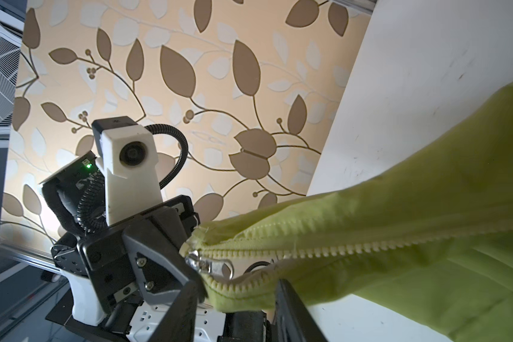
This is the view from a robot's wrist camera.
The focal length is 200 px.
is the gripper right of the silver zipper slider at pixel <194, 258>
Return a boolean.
True
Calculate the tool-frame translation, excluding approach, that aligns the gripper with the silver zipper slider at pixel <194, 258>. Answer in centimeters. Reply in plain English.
The alignment correction needed for the silver zipper slider at pixel <194, 258> in the end effector's frame is 2.8 centimeters left and 2.3 centimeters down.
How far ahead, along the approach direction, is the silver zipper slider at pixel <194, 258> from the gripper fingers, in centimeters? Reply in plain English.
To be level with the silver zipper slider at pixel <194, 258>, the gripper must still advance 3.9 centimeters.
